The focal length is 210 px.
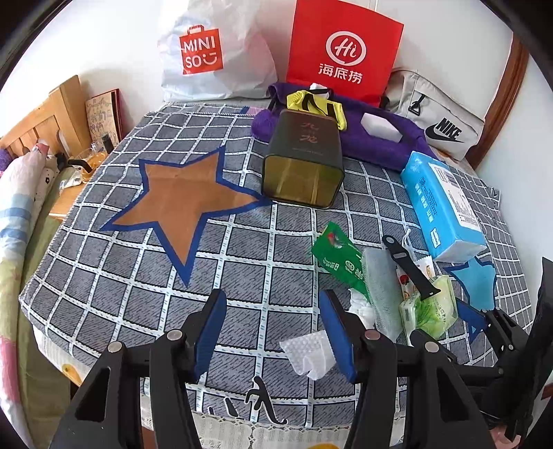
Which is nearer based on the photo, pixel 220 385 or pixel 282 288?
pixel 220 385

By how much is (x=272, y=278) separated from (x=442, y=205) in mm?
220

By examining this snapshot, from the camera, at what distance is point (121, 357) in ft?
0.181

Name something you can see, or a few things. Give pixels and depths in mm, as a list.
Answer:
- dark tin (302,162): 188 mm
- purple towel (373,131): 340 mm
- crumpled white tissue (309,352): 135 mm

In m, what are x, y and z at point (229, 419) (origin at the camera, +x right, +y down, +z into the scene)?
(-0.034, 0.138, 0.118)

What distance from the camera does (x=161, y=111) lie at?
12.87 inches

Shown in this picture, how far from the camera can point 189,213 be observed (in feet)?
0.695

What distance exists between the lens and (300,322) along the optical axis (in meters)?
0.167

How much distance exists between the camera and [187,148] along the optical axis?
27.3 centimetres

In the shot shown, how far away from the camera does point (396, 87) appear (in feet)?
1.167

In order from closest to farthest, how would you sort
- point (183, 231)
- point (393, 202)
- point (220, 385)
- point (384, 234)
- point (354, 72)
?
point (220, 385) < point (183, 231) < point (384, 234) < point (393, 202) < point (354, 72)

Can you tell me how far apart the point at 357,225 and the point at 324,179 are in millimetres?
68

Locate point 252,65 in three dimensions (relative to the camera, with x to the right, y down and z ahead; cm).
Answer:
(-4.0, -33.4, 30.3)

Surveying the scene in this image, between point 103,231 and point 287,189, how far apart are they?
0.214 meters

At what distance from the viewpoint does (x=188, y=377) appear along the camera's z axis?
60 mm

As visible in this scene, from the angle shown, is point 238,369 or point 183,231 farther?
point 183,231

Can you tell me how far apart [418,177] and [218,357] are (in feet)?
1.065

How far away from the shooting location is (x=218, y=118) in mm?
326
